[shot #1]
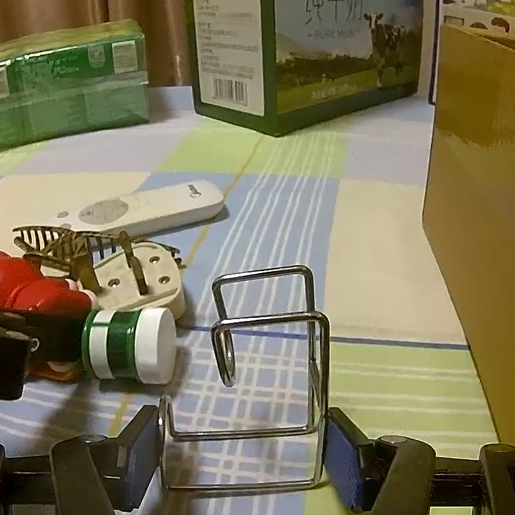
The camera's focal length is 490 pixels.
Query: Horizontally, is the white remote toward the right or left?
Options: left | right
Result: left
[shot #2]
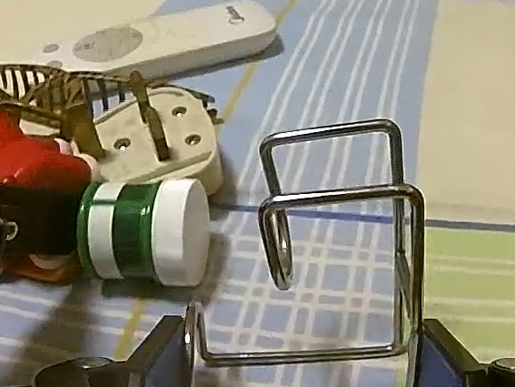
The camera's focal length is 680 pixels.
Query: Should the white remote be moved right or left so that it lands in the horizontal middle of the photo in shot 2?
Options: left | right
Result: right
